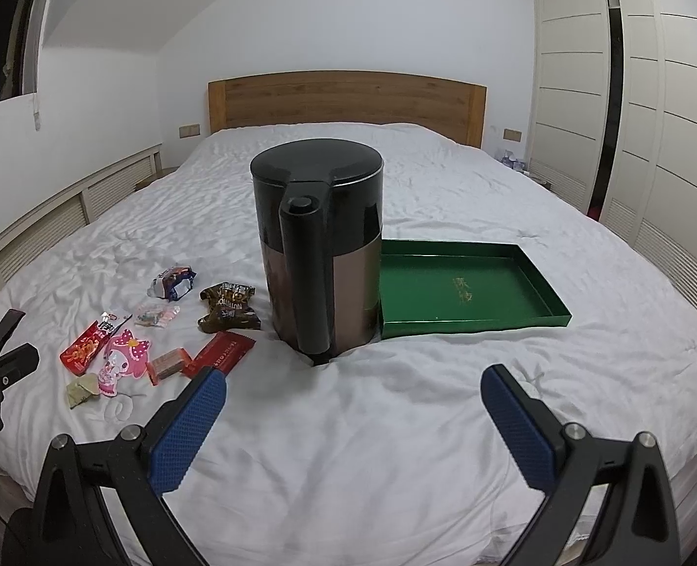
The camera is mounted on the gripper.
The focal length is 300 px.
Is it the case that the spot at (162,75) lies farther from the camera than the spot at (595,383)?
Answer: Yep.
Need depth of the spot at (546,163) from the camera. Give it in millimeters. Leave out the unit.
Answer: 1728
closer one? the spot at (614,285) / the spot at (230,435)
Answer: spot at (230,435)
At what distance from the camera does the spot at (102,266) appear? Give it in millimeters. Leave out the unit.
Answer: 471
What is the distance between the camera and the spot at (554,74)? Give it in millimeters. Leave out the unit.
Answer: 1359
